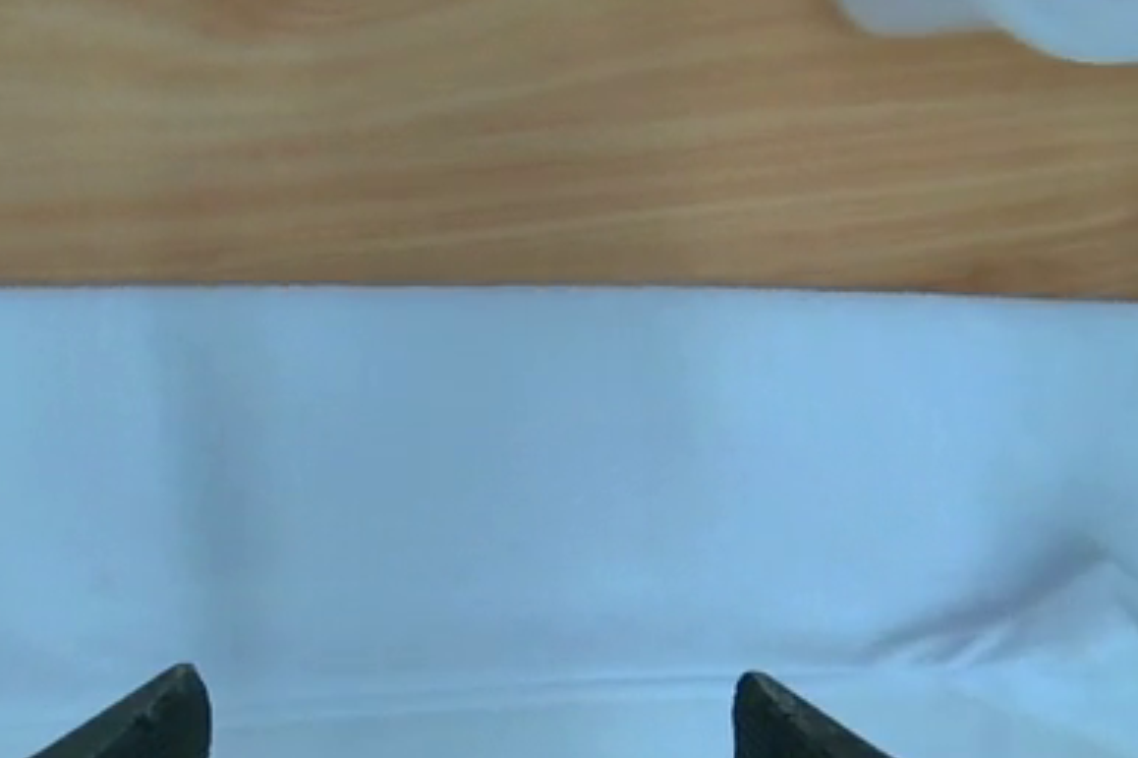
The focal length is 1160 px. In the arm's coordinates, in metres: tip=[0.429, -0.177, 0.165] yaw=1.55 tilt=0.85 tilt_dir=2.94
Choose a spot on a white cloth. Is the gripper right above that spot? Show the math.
White cloth: at (470, 547)
Spot straight below the gripper: (357, 612)
Offset right in the image ≈ 0.029 m
Offset up in the image ≈ 0.017 m
Image right, in the arm's axes = (cos(yaw), sin(yaw)) = (cos(1.55), sin(1.55)) = (0.021, 1.000)
Image up, in the arm's axes = (-sin(yaw), cos(yaw)) = (-1.000, 0.021)
Move = offset right × image right + offset up × image up = 0.029 × (0.021, 1.000) + 0.017 × (-1.000, 0.021) = (-0.016, 0.029) m
Target = tip + move = (0.429, -0.177) + (-0.016, 0.029) = (0.413, -0.148) m
Distance to move = √((-0.016)² + 0.029²) = 0.033 m
Lined up (within 0.02 m)? 0.033 ≥ 0.02, so no
